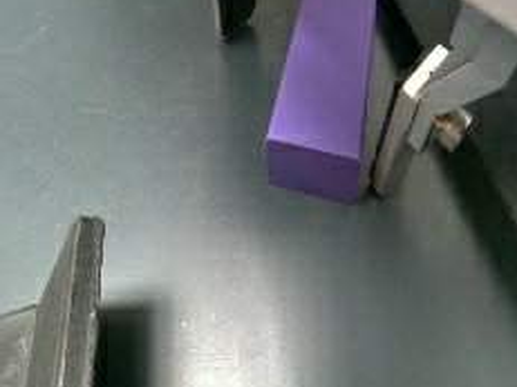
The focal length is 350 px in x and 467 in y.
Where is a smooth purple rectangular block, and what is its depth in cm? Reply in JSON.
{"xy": [314, 137], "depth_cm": 11.6}
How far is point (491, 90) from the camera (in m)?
0.089
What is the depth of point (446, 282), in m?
0.114
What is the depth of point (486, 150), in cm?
12.1
